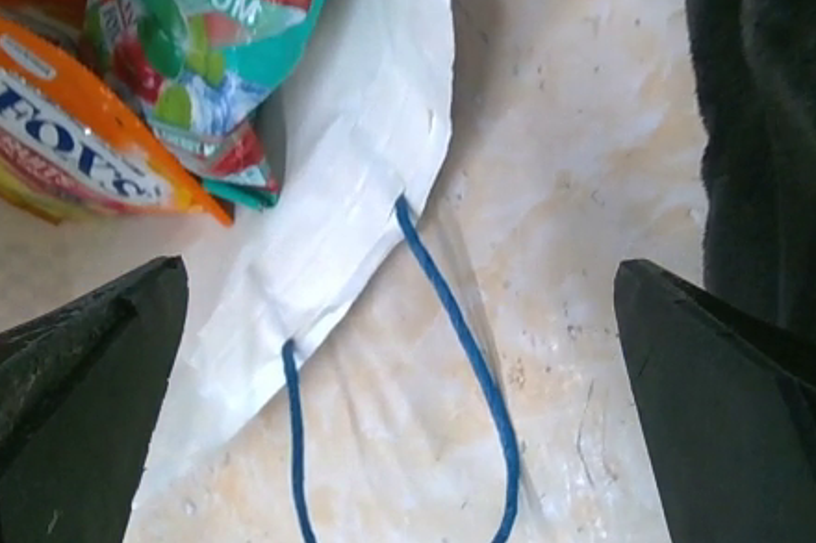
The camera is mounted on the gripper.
After a horizontal flip of the picture, which one should I tell a viewer is the leftmost, the orange packet at pixel x=21, y=104 or the teal packet at pixel x=197, y=2?
the teal packet
Which piece, left or right, would the teal packet at pixel x=197, y=2 land in if the picture were sliced top to bottom at a point between the teal packet at pixel x=197, y=2 and the orange packet at pixel x=21, y=104?
right
If the photo is rotated 90 degrees clockwise, which ends up farther right: the orange packet at pixel x=21, y=104 or the teal packet at pixel x=197, y=2?
the teal packet
With a dark bar growing down from the image's top, would the orange packet at pixel x=21, y=104 stay uncovered longer than the teal packet at pixel x=197, y=2?
yes
